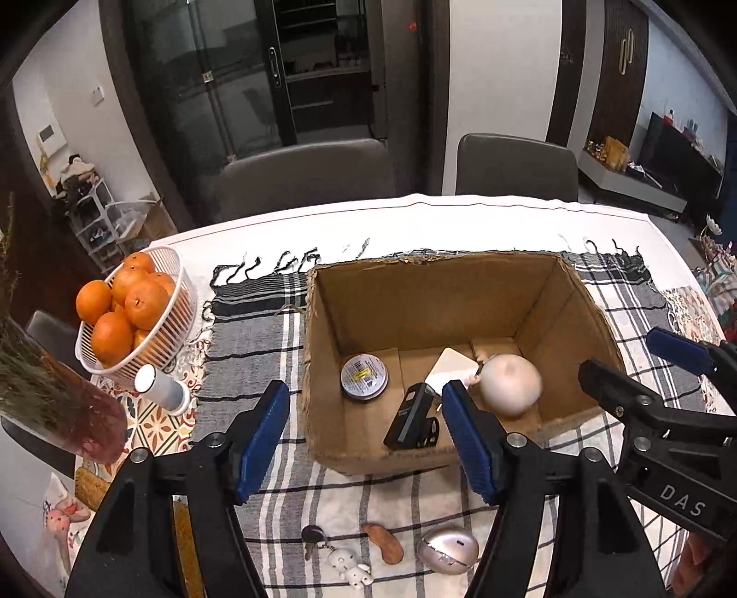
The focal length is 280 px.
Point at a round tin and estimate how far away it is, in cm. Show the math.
Position in the image: (365, 377)
Endpoints: (364, 353), (364, 401)
Span in the image = 401 - 353 = 48 px
Physical span ≈ 5.2 cm
Distance from the camera = focal length × physical span / span in the image = 280 × 5.2 / 48 = 30.3 cm
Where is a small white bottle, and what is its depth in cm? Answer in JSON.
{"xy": [161, 391], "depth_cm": 26.8}
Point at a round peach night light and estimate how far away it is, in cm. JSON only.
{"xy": [509, 384], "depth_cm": 24.9}
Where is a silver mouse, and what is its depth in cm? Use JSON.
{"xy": [447, 550], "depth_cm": 18.1}
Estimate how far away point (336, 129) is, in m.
1.932
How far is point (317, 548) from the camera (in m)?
0.210
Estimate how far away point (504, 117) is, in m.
1.019
